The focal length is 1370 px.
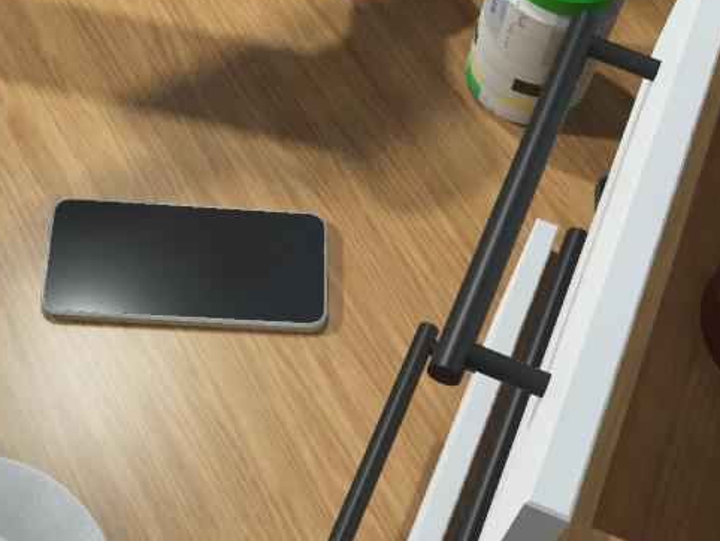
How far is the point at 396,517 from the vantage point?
0.722 m

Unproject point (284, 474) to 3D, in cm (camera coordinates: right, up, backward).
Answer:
(-4.0, -10.8, -72.7)

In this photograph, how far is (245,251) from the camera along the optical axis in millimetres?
784

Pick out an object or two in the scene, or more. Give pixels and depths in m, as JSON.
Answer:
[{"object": "phone", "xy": [185, 265], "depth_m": 0.774}, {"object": "jar", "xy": [541, 6], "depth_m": 0.777}]

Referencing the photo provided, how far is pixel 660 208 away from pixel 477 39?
473mm

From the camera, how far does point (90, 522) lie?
0.685 m

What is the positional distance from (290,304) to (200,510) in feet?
0.421

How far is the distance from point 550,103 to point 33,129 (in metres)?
0.441

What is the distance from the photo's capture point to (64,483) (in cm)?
70.9

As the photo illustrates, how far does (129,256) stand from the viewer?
0.773m

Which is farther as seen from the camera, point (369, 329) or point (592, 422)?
point (369, 329)

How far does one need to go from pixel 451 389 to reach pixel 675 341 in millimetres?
286

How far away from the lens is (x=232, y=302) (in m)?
0.766

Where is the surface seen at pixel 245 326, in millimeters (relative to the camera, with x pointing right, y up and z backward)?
(-64, -31, -764)

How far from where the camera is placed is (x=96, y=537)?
682 mm

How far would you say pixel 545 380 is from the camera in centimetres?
41.1
